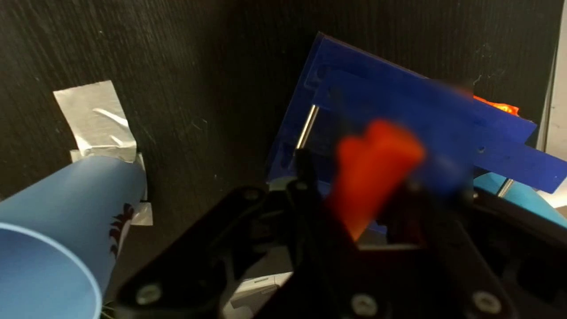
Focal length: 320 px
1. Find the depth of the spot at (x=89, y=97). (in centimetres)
The camera depth at the spot at (x=89, y=97) is 26.1 cm.
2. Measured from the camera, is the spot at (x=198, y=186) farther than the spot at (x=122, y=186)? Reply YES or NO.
YES
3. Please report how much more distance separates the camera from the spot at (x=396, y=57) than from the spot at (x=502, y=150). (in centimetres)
Relative to the spot at (x=502, y=150), the spot at (x=396, y=57) is further back by 3.6 cm.
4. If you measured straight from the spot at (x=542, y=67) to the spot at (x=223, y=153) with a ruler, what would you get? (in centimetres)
From the spot at (x=542, y=67) to the spot at (x=223, y=153) it is 28.0 cm.
